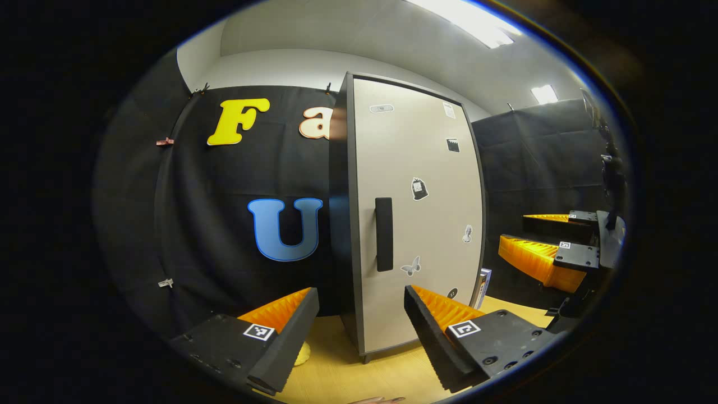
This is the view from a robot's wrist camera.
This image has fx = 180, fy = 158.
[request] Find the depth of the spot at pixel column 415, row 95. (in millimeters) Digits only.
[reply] 348
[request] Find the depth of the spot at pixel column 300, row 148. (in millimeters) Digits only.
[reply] 722
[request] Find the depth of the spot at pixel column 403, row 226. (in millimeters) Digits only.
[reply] 317
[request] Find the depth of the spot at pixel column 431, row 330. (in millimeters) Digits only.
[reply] 72
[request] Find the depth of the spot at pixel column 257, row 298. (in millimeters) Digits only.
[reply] 597
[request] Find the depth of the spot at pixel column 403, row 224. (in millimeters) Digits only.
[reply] 317
